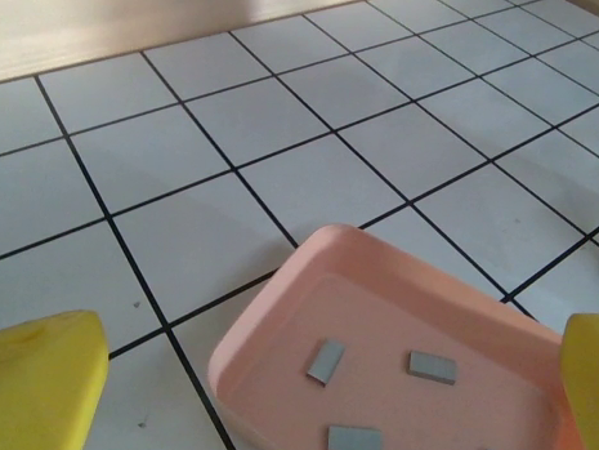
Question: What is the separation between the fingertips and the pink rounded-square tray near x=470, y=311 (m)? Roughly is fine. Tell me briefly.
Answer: 0.23 m from the fingertips.

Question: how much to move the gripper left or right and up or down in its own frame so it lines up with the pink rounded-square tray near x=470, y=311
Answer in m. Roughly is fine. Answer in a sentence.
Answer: Move the gripper 0.08 m to the right and 0.14 m down.

